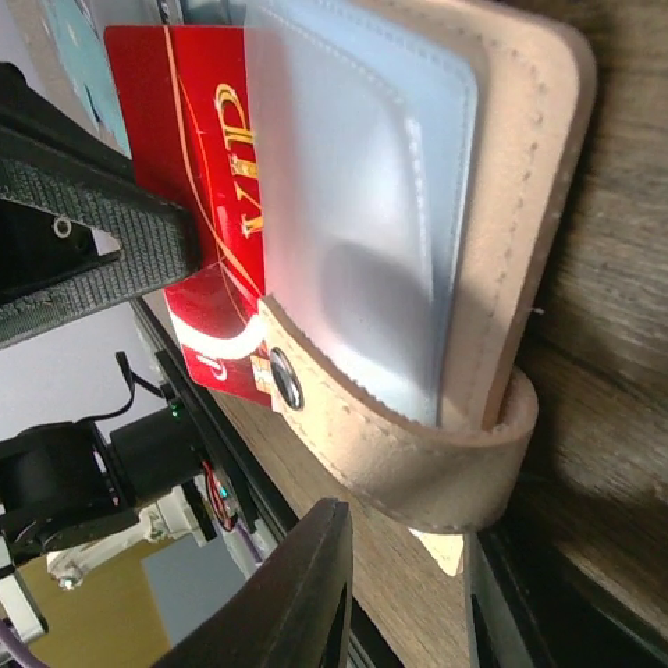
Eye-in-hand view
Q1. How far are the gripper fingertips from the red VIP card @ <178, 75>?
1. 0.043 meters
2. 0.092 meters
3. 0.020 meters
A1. 2.

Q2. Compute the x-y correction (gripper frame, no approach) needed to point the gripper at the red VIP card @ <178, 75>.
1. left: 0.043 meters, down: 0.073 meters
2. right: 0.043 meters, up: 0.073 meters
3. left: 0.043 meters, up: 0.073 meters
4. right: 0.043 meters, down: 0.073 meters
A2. 3.

